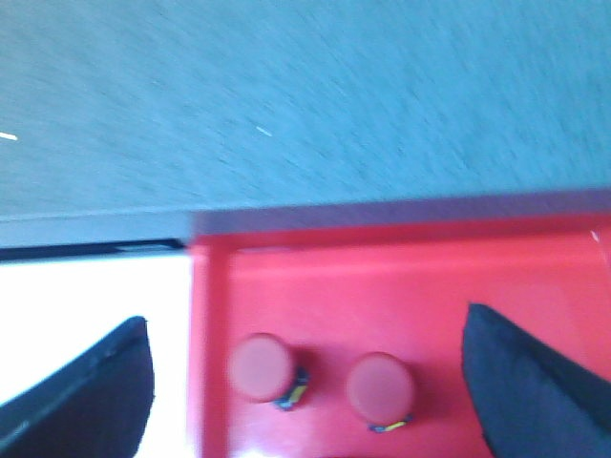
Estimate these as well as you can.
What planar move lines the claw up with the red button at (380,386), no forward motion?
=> right by 0.038 metres; down by 0.104 metres
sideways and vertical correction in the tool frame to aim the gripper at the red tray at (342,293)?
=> right by 0.025 metres; down by 0.106 metres
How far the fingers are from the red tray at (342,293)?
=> 0.239 metres
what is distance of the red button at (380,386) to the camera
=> 0.255 metres
